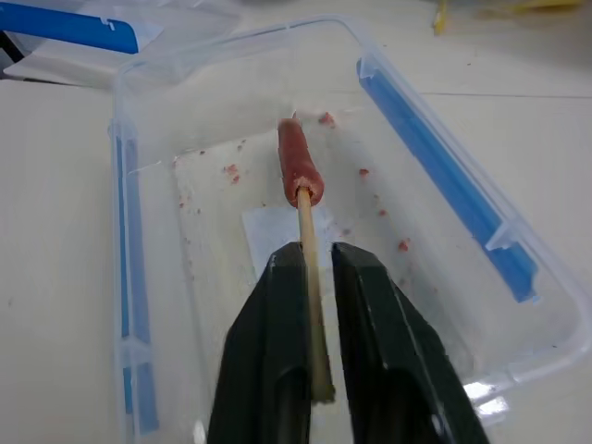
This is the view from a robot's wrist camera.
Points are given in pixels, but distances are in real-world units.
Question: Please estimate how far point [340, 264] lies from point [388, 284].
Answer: 14 mm

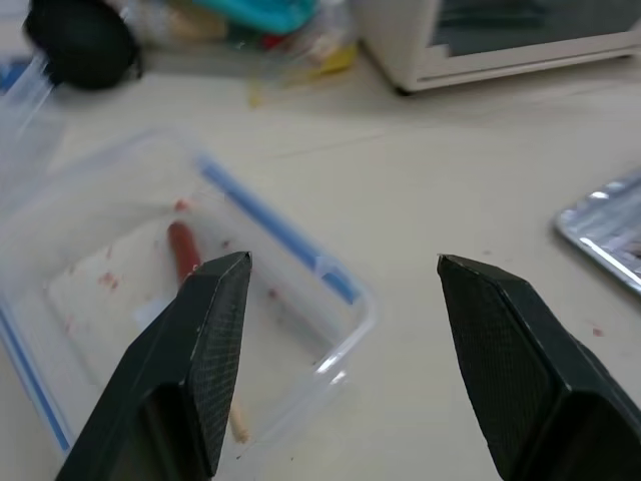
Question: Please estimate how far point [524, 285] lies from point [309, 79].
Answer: 394 mm

